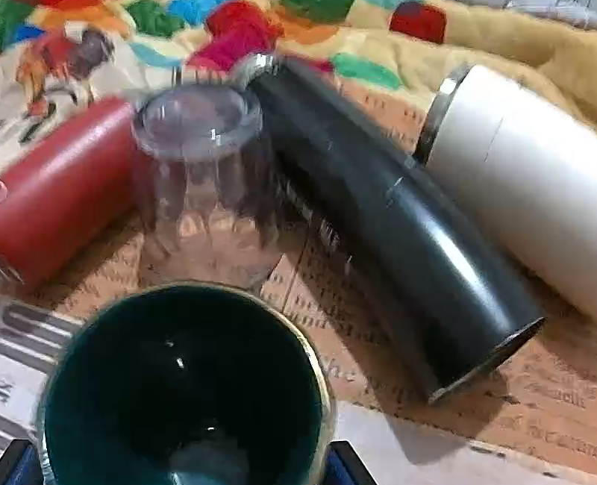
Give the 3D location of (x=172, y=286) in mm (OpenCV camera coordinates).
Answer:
(-34, 12, 122)

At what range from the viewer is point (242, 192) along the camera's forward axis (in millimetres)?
191

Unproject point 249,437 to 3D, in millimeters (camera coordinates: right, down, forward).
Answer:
(-14, 61, 136)

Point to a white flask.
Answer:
(556, 183)

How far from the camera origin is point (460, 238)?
0.176m

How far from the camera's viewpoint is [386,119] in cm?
45.2

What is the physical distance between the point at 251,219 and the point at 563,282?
6.41 inches

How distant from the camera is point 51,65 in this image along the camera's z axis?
468mm

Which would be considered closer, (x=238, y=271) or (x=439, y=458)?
(x=439, y=458)

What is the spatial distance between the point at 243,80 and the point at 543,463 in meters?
0.247

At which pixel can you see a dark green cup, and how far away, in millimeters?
(183, 422), 137 millimeters

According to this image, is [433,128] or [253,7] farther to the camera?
[253,7]

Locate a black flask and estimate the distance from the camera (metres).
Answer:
(392, 228), 0.183 metres

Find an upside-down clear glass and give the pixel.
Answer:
(205,191)

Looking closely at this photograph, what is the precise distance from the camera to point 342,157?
0.204m

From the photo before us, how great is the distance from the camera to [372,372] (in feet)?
0.667

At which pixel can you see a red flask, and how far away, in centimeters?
(56, 198), 19.8 centimeters

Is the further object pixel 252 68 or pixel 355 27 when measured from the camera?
pixel 355 27

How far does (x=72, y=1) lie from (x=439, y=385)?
68.8cm

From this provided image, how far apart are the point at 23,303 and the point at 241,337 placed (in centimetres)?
15.8

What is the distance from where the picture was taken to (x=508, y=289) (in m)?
0.164

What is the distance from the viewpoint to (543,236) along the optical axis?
0.676 feet
